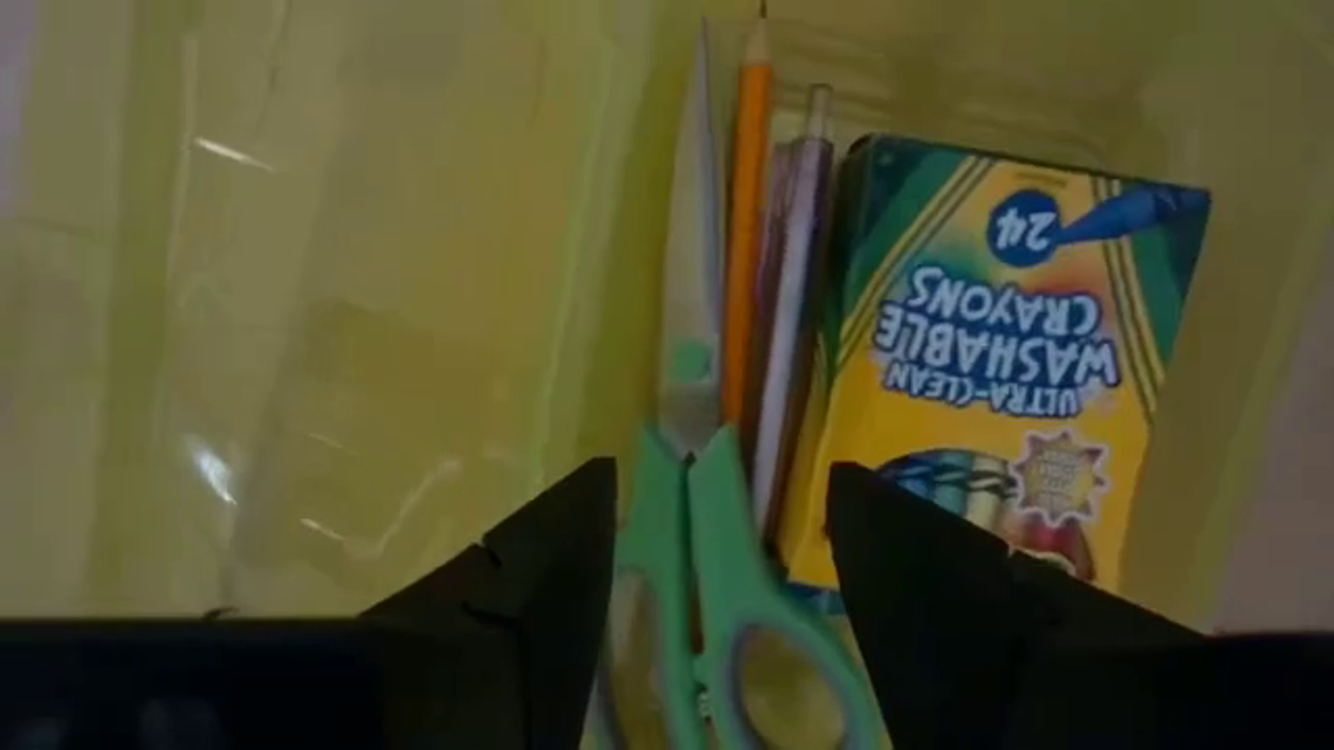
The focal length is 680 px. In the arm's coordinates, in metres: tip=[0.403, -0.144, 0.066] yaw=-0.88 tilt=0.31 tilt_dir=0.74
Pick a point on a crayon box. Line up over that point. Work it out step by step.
Crayon box: at (1001, 357)
Spot straight below the gripper: (719, 457)
Gap right in the picture ~ 0.059 m
Gap up in the picture ~ 0.023 m
Picture right, in the arm's axes = (cos(yaw), sin(yaw)) = (cos(-0.88), sin(-0.88)) = (0.637, -0.771)
Picture up, in the arm's axes = (-sin(yaw), cos(yaw)) = (0.771, 0.637)
Move = gap right * picture right + gap up * picture up = 0.059 * (0.637, -0.771) + 0.023 * (0.771, 0.637) = (0.055, -0.031) m
Goal = tip + move = (0.403, -0.144) + (0.055, -0.031) = (0.458, -0.175) m
Length of the move = sqrt(0.055**2 + (-0.031)**2) = 0.063 m
Already lined up (within 0.02 m)? 0.063 >= 0.02, so no
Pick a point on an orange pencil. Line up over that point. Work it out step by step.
Orange pencil: at (747, 230)
Spot straight below the gripper: (719, 457)
Gap right in the picture ~ 0.006 m
Gap up in the picture ~ 0.053 m
Picture right, in the arm's axes = (cos(yaw), sin(yaw)) = (cos(-0.88), sin(-0.88)) = (0.637, -0.771)
Picture up, in the arm's axes = (-sin(yaw), cos(yaw)) = (0.771, 0.637)
Move = gap right * picture right + gap up * picture up = 0.006 * (0.637, -0.771) + 0.053 * (0.771, 0.637) = (0.045, 0.029) m
Goal = tip + move = (0.403, -0.144) + (0.045, 0.029) = (0.448, -0.115) m
Length of the move = sqrt(0.045**2 + 0.029**2) = 0.054 m
Already lined up (within 0.02 m)? 0.054 >= 0.02, so no
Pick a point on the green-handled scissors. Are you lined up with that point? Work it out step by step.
Green-handled scissors: at (699, 565)
Spot straight below the gripper: (719, 457)
Gap right in the picture ~ -0.005 m
Gap up in the picture ~ -0.026 m
Picture right, in the arm's axes = (cos(yaw), sin(yaw)) = (cos(-0.88), sin(-0.88)) = (0.637, -0.771)
Picture up, in the arm's axes = (-sin(yaw), cos(yaw)) = (0.771, 0.637)
Move = gap right * picture right + gap up * picture up = -0.005 * (0.637, -0.771) + (-0.026) * (0.771, 0.637) = (-0.023, -0.013) m
Goal = tip + move = (0.403, -0.144) + (-0.023, -0.013) = (0.380, -0.157) m
Length of the move = sqrt((-0.023)**2 + (-0.013)**2) = 0.026 m
Lined up (within 0.02 m)? 0.026 >= 0.02, so no
